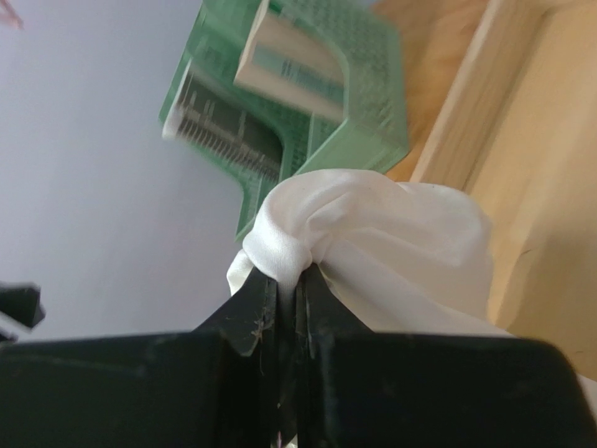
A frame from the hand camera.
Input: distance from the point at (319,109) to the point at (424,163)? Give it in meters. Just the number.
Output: 0.218
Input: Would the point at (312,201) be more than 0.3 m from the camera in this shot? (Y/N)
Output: N
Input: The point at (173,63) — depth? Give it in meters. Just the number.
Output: 0.745
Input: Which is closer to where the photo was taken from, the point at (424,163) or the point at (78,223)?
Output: point at (424,163)
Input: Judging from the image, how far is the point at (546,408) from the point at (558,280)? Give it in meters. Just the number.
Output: 0.281
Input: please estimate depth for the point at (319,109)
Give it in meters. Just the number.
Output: 0.533
